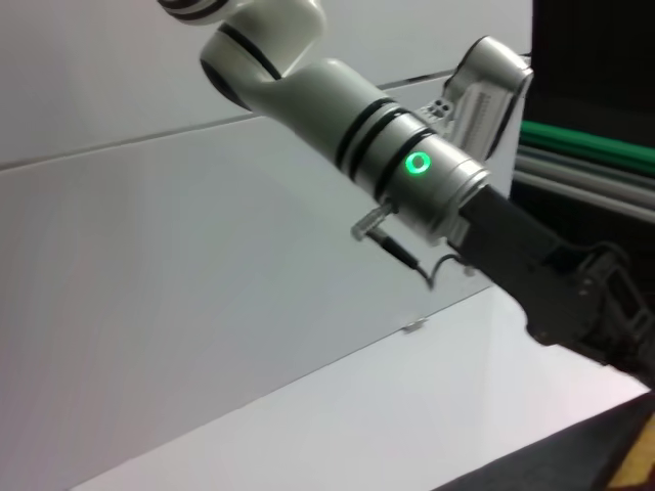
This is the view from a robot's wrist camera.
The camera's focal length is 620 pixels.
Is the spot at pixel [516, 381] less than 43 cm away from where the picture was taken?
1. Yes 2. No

2.

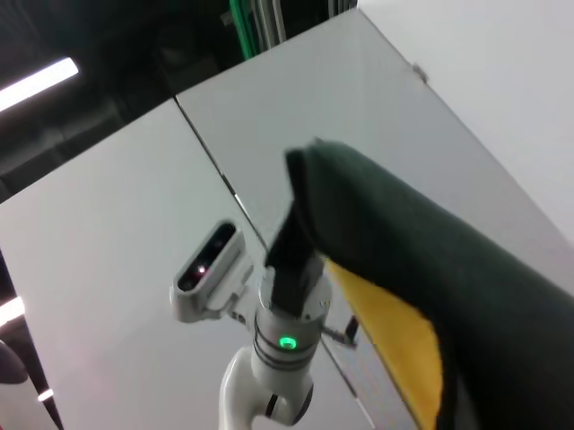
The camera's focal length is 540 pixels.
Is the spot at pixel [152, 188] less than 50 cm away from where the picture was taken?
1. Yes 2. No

2.

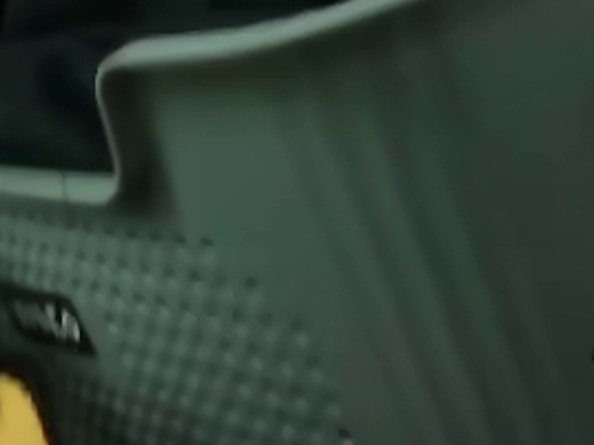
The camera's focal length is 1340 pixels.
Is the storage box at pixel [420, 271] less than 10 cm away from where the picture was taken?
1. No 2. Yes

1.

